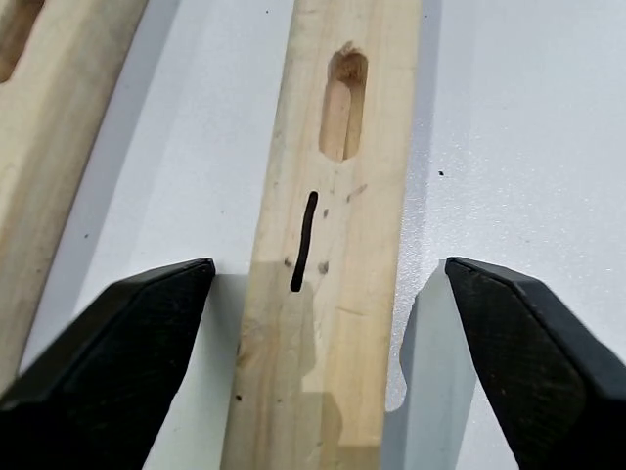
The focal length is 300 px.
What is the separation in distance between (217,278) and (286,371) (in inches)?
1.97

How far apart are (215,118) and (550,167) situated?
13.2 cm

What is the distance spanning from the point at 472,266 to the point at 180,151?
0.374 ft

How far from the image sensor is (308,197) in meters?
0.082

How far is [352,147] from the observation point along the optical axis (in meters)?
0.086

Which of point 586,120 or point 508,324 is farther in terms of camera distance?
point 586,120

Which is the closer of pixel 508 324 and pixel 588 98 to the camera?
pixel 508 324

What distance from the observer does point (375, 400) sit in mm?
71

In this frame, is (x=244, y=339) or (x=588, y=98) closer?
(x=244, y=339)

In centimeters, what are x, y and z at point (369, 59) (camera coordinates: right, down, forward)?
(1.3, -5.6, 8.7)

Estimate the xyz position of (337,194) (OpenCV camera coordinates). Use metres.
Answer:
(0.003, -0.015, 0.081)

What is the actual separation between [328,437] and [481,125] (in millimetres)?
119

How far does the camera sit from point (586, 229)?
4.26 inches

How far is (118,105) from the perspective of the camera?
0.406ft

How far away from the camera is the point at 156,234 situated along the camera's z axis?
11.3 centimetres

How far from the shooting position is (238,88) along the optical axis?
123 mm

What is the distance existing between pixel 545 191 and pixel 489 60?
0.190 ft

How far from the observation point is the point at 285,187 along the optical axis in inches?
3.24

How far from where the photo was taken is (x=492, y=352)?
0.074 m

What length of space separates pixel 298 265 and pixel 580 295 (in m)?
0.101

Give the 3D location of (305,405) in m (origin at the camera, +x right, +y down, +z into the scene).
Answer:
(-0.005, 0.038, 0.072)
